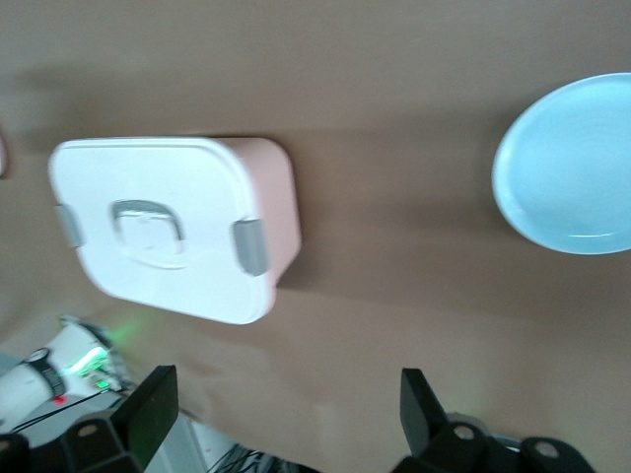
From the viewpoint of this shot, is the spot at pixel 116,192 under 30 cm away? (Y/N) N
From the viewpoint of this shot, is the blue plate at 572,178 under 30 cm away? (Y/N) N
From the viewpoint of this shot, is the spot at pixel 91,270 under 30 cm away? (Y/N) N
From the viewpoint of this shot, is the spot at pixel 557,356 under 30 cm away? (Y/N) N
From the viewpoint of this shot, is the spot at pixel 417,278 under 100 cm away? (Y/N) Y
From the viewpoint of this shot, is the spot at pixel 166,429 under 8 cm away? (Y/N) N
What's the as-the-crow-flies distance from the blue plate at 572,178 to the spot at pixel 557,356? around 24 cm
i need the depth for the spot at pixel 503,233 around 46 cm
